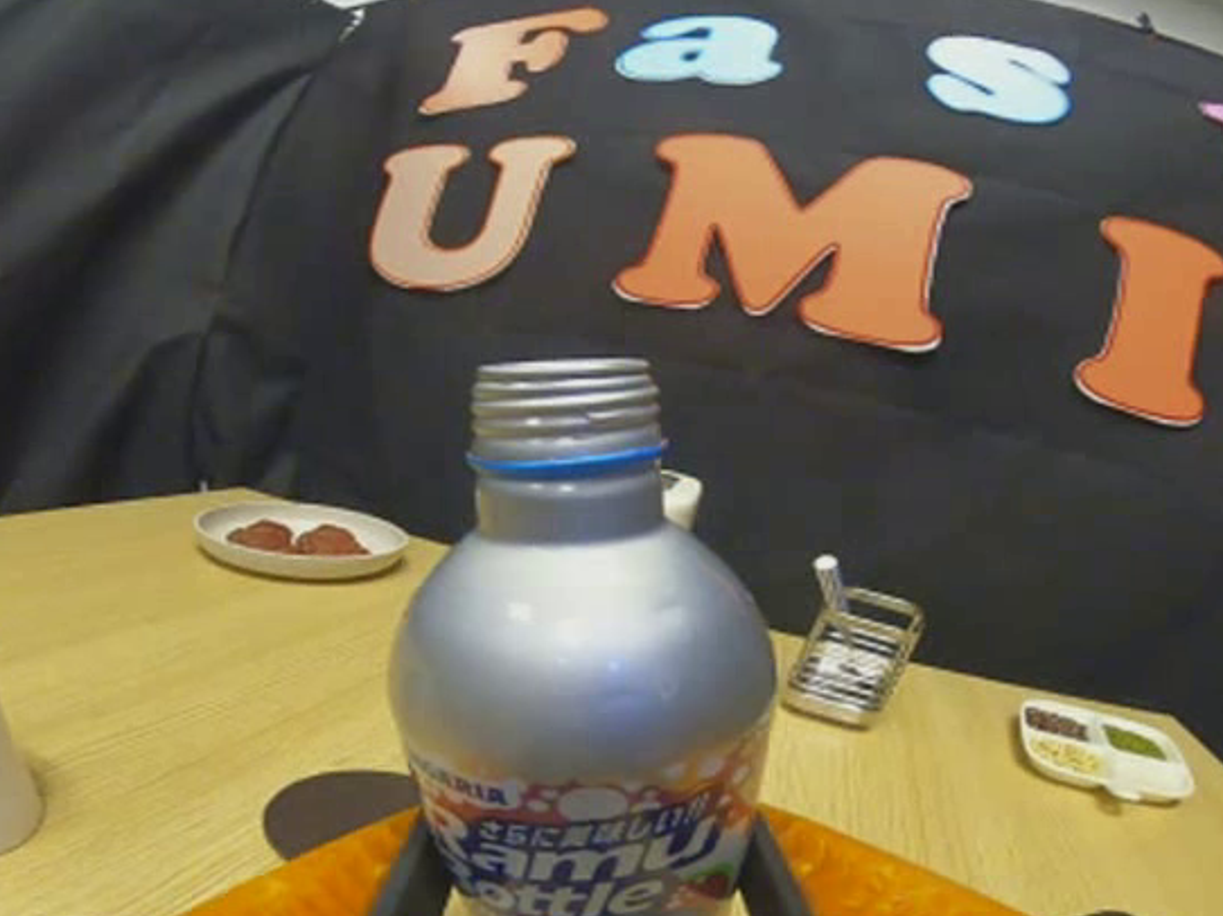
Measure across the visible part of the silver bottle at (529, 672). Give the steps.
True size ≈ 5.9 cm
Opposite edges: (393, 648), (771, 715)
Apparent size = √((771 - 393)² + (715 - 648)²) = 384 px
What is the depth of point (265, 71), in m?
0.811
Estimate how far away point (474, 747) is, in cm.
10.1
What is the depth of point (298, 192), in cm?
90.5
